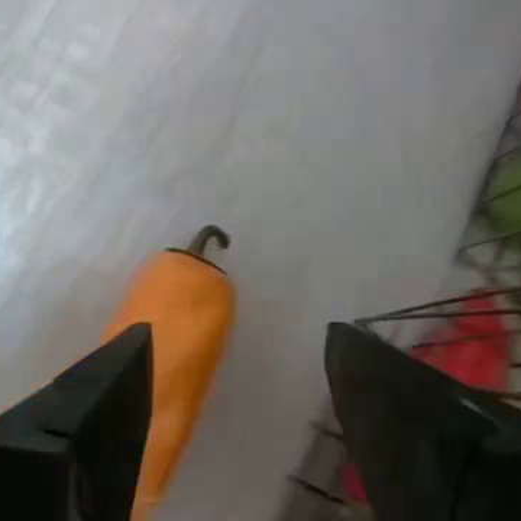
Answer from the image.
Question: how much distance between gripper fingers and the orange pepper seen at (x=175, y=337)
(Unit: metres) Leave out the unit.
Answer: 0.05

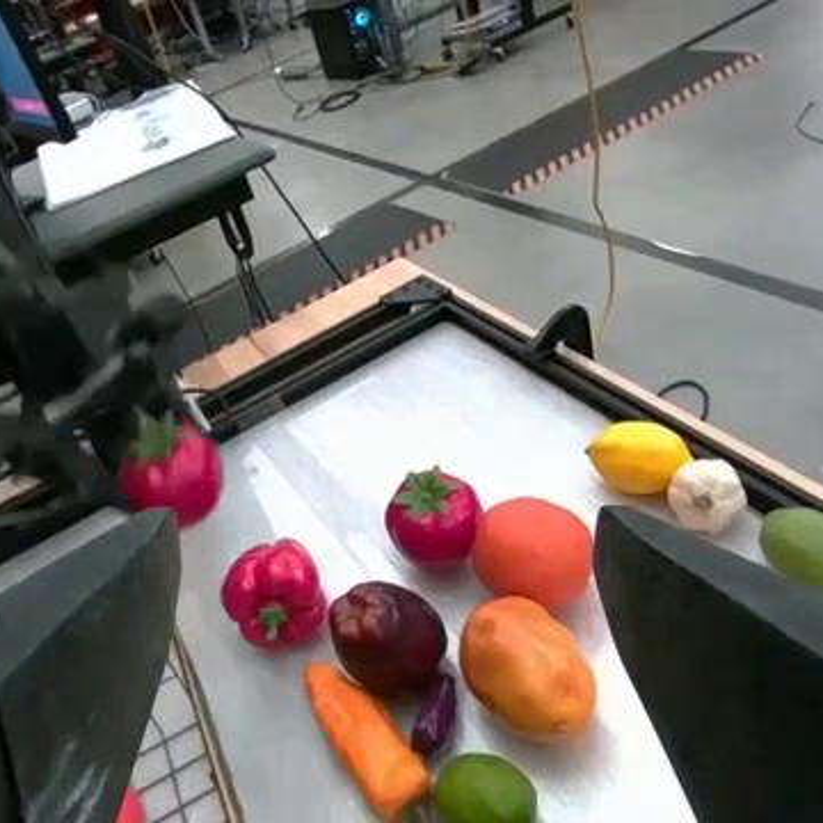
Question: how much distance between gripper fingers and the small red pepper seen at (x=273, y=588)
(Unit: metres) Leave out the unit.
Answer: 0.42

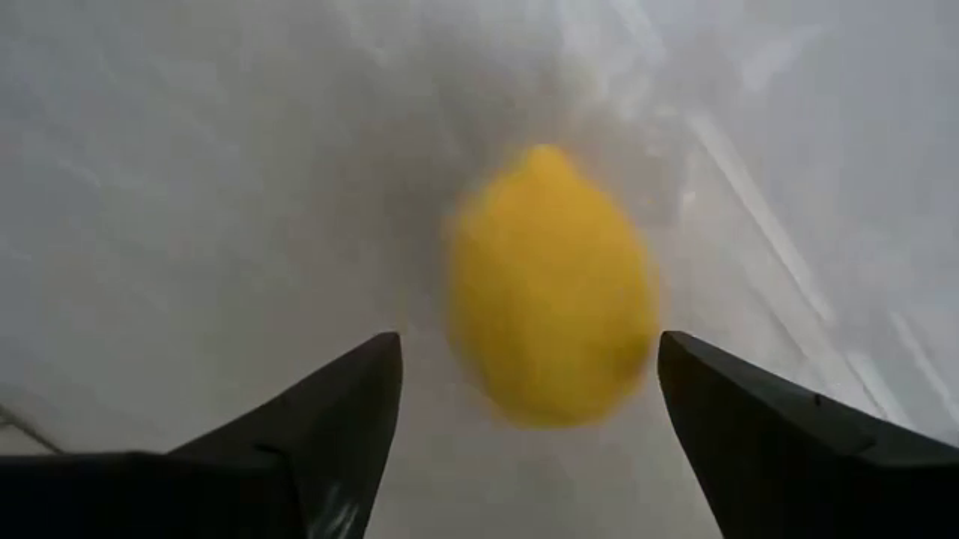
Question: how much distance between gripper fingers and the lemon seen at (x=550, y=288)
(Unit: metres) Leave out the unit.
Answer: 0.02

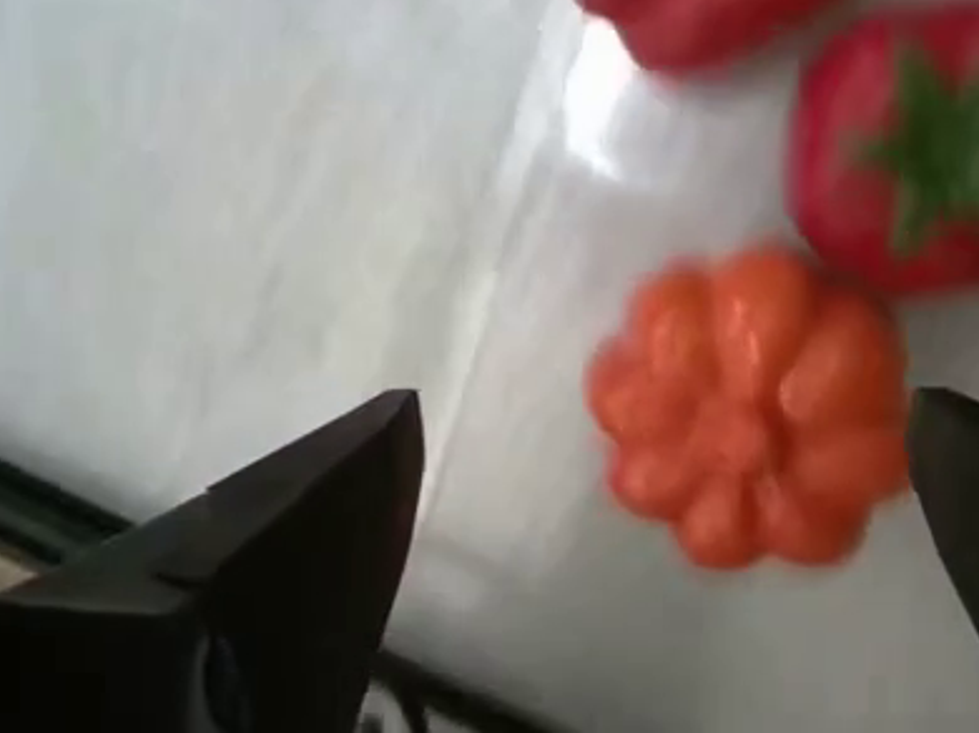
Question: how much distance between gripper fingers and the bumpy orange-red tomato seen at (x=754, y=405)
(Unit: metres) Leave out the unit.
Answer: 0.08

